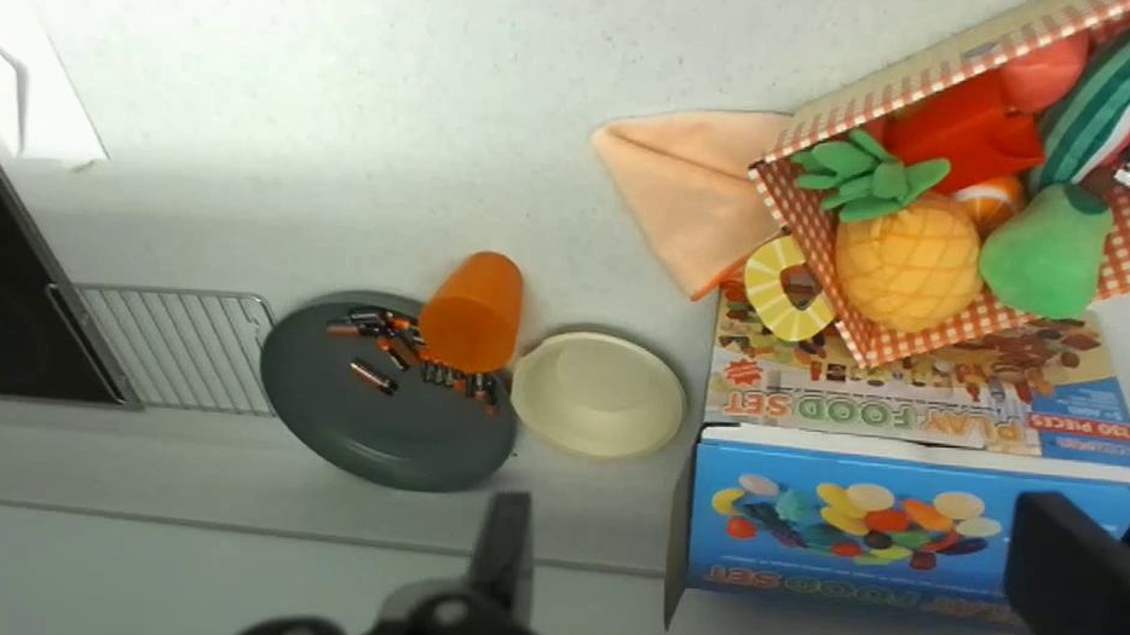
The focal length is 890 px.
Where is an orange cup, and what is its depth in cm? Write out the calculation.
Position in the image: (473, 312)
Opposite edges: (438, 367), (519, 272)
Apparent size = sqrt((519 - 438)**2 + (367 - 272)**2) = 125 px
Real size ~ 10.2 cm
Depth = focal length * real size / apparent size = 890 * 10.2 / 125 = 72.6 cm
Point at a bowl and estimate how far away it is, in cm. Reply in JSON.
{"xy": [600, 392], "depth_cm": 82.6}
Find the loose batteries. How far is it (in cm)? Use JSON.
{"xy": [373, 375], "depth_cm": 85.0}
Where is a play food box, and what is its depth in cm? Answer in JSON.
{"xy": [891, 514], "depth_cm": 61.3}
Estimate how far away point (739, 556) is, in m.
0.679
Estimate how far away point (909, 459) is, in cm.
57.8
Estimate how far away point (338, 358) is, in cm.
84.4
